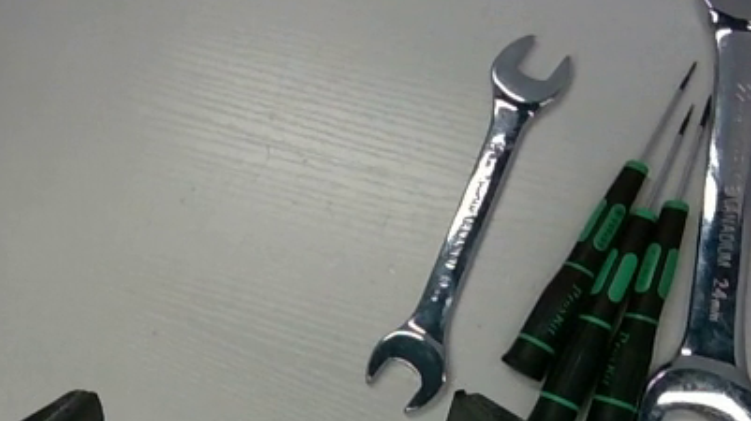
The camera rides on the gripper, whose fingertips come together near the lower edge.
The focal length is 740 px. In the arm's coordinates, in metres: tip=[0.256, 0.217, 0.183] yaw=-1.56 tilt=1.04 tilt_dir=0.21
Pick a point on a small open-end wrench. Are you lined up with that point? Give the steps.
Small open-end wrench: at (465, 225)
Where the gripper would land if lowered straight down: (409, 412)
Error right in the picture ~ 0.028 m
Error up in the picture ~ 0.080 m
Picture right, in the arm's axes = (cos(yaw), sin(yaw)) = (cos(-1.56), sin(-1.56)) = (0.011, -1.000)
Picture up, in the arm's axes = (-sin(yaw), cos(yaw)) = (1.000, 0.011)
Move = error right * picture right + error up * picture up = 0.028 * (0.011, -1.000) + 0.080 * (1.000, 0.011) = (0.080, -0.027) m
Target = tip + move = (0.256, 0.217) + (0.080, -0.027) = (0.336, 0.190) m
Distance to move = sqrt(0.080**2 + (-0.027)**2) = 0.084 m
Lined up (within 0.02 m)? 0.084 >= 0.02, so no
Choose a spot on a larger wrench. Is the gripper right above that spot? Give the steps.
Larger wrench: at (727, 216)
Where the gripper would land if lowered straight down: (409, 412)
Error right in the picture ~ 0.127 m
Error up in the picture ~ 0.074 m
Picture right, in the arm's axes = (cos(yaw), sin(yaw)) = (cos(-1.56), sin(-1.56)) = (0.011, -1.000)
Picture up, in the arm's axes = (-sin(yaw), cos(yaw)) = (1.000, 0.011)
Move = error right * picture right + error up * picture up = 0.127 * (0.011, -1.000) + 0.074 * (1.000, 0.011) = (0.075, -0.126) m
Target = tip + move = (0.256, 0.217) + (0.075, -0.126) = (0.331, 0.091) m
Distance to move = sqrt(0.075**2 + (-0.126)**2) = 0.147 m
Lined up (within 0.02 m)? 0.147 >= 0.02, so no
